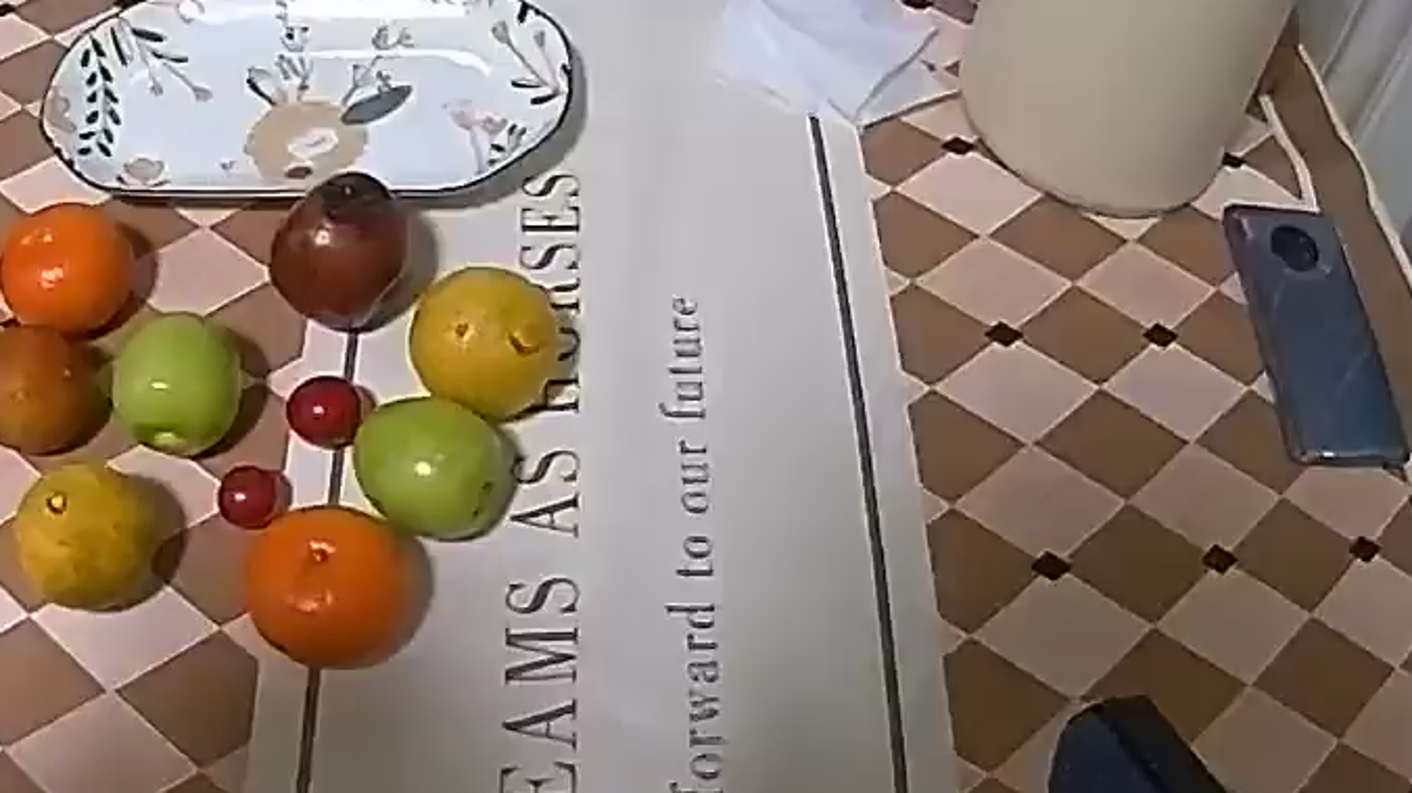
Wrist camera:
<question>How far is the phone seen at (x=1316, y=359) from me, looking through this camera? Report lengths in millimetres.</question>
<answer>Depth: 559 millimeters.</answer>
<question>Kindly provide the distance between the dark red fruit seen at (x=343, y=243) and the empty oval floral plate seen at (x=316, y=111). Report lengths in millimetres.</question>
<answer>Just about 143 millimeters.</answer>
<question>To pick up the dark red fruit seen at (x=343, y=243), how wide is it across? Report lengths in millimetres.</question>
<answer>The dark red fruit seen at (x=343, y=243): about 57 millimeters.</answer>
<question>Looking at this photo, is the empty oval floral plate seen at (x=316, y=111) or the cream utensil holder seen at (x=1147, y=21) farther from where the picture was taken?</question>
<answer>the empty oval floral plate</answer>
